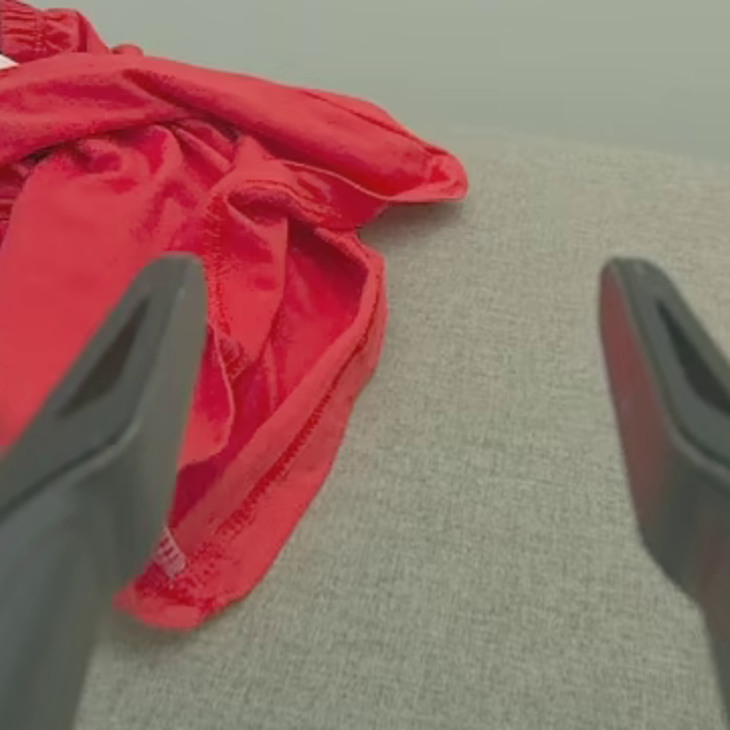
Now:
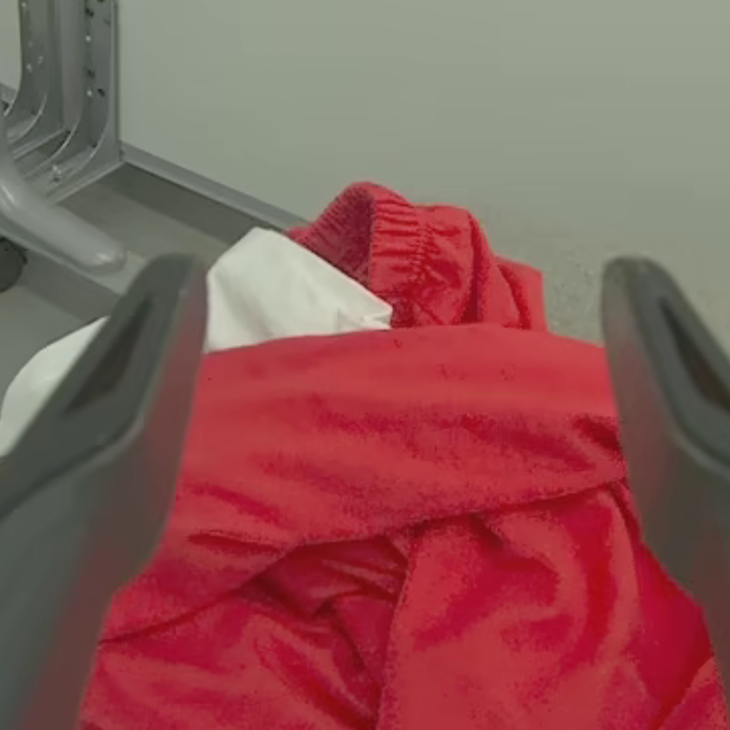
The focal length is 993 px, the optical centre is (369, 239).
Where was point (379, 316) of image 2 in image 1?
[6, 64]
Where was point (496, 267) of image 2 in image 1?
[96, 39]
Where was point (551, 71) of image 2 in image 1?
[241, 33]
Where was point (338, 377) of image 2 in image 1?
out of view
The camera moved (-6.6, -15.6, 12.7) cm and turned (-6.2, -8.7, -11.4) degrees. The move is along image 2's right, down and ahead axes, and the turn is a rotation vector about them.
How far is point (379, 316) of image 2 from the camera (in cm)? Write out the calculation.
Match in image 1: (6, 64)
Lens distortion: small
With the camera's turn undone = (6, 64) rotated by (6.2, 8.7, 11.4) degrees = (212, -93)
Shift in y = -93 - 316 = -409 px
Pixels from centre = -93 - 239 = -332 px
Depth = (focal length * move down - pixels from centre * move ahead) / shift = (993 * (-15.6) - (-332) * 12.7) / (-409) = (-15490.8 - (-4216.4)) / (-409) = -11274.4 / (-409) = 27.6 cm
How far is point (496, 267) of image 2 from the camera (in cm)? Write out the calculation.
Match in image 1: (96, 39)
Lens distortion: small
With the camera's turn undone = (96, 39) rotated by (6.2, 8.7, 11.4) degrees = (301, -104)
Shift in y = -104 - 267 = -371 px
Pixels from centre = -104 - 239 = -343 px
Depth = (focal length * move down - pixels from centre * move ahead) / shift = (993 * (-15.6) - (-343) * 12.7) / (-371) = (-15490.8 - (-4356.1)) / (-371) = -11134.7 / (-371) = 30.0 cm
